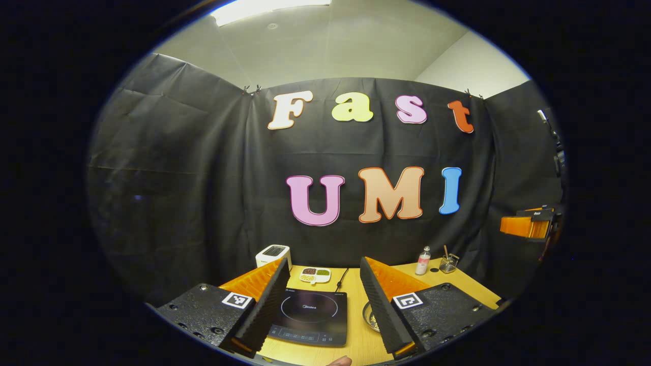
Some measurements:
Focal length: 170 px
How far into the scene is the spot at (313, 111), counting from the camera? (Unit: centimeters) 90.9 centimeters.
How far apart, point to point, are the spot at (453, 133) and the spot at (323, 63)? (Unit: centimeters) 110.8 centimeters.
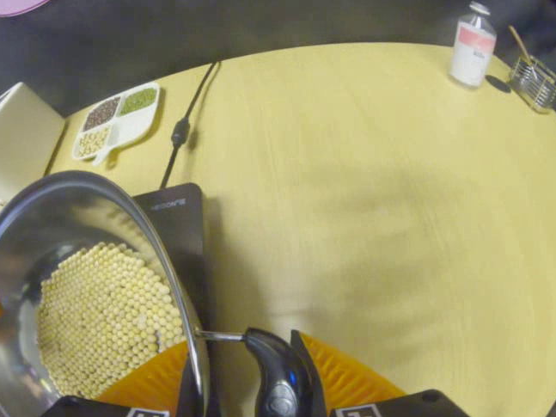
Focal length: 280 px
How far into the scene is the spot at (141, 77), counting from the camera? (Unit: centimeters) 41.1 centimeters.
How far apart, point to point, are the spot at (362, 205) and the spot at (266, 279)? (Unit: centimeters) 12.3 centimeters.
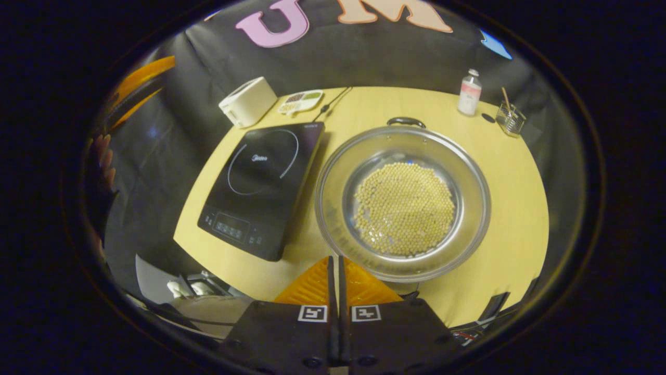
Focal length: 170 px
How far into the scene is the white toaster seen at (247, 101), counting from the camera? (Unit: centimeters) 45.9 centimeters.
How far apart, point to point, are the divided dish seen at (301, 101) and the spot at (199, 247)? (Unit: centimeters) 64.5 centimeters.
